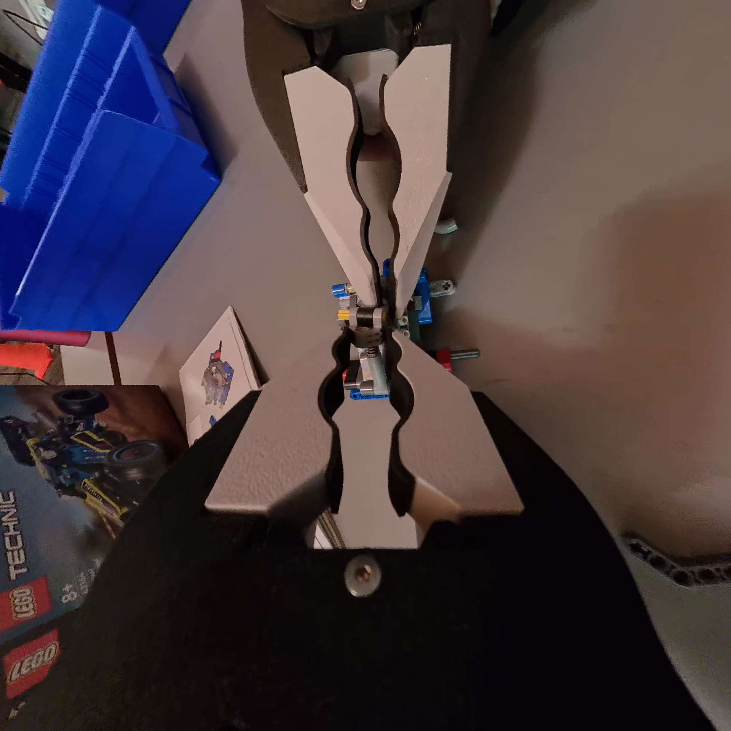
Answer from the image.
Input: Is the separation between the spot at x=404, y=138 and the camera under 5 centimetres?
Output: no
Input: In three-dimensional space, how far apart are the spot at x=404, y=138 and the spot at x=299, y=314?
Output: 15.6 centimetres
Input: The spot at x=571, y=379 or the spot at x=475, y=515: which one is farther away from the camera?
Output: the spot at x=571, y=379
Input: Please compare the spot at x=299, y=314 and the spot at x=309, y=116 and say which is nearer to the camera.
Output: the spot at x=309, y=116
Input: The spot at x=445, y=4 vs the spot at x=538, y=43, which is nearer the lens?
Output: the spot at x=445, y=4
